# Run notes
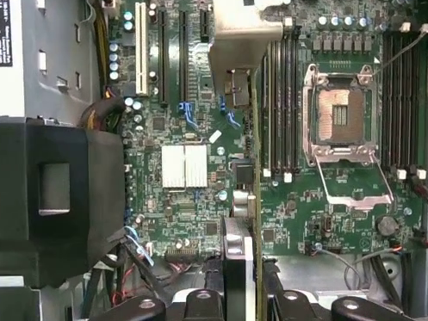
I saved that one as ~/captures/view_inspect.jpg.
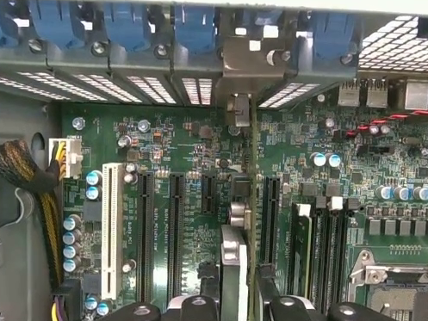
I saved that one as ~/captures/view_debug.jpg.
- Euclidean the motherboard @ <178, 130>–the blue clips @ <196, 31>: 12.6 cm
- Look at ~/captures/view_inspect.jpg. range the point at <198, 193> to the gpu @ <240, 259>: 21.6 cm
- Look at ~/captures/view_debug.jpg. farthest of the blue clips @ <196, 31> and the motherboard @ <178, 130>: the motherboard
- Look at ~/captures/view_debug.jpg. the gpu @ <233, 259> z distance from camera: 14.9 cm
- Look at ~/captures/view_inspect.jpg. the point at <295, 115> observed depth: 34.2 cm
